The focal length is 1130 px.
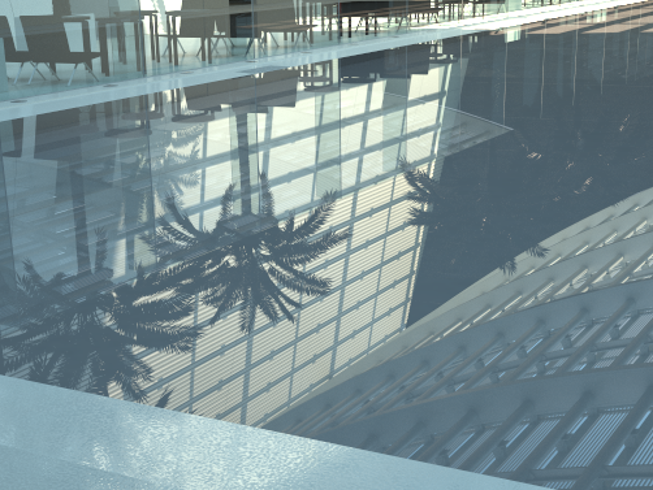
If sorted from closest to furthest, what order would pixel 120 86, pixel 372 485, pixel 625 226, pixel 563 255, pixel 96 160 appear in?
pixel 372 485 < pixel 563 255 < pixel 625 226 < pixel 96 160 < pixel 120 86

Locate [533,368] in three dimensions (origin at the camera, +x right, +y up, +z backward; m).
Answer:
(0.79, -0.48, -4.36)

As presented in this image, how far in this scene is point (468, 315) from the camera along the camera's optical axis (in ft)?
16.5

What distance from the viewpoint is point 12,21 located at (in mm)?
13302

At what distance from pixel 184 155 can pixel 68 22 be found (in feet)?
17.9

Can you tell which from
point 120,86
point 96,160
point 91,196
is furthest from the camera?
point 120,86

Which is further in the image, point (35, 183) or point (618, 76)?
point (618, 76)

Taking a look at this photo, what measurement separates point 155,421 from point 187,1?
13.1m

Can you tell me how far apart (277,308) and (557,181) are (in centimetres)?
344

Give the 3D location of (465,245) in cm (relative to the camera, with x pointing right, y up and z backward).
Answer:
(76, -1, -629)

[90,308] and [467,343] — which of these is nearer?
[467,343]

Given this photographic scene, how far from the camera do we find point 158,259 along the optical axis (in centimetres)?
612

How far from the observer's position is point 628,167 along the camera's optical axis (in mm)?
8476

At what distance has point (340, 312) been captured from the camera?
5.11 metres

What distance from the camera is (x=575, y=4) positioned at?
3228 cm

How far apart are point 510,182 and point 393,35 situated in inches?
581

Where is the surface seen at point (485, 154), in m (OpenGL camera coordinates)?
(1.26, 0.71, -9.18)

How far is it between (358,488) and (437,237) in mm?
3279

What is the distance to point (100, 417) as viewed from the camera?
3910mm

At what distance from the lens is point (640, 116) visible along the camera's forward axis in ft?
36.2

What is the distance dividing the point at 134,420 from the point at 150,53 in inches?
485

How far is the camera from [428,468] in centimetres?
349

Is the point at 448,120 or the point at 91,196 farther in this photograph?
the point at 448,120
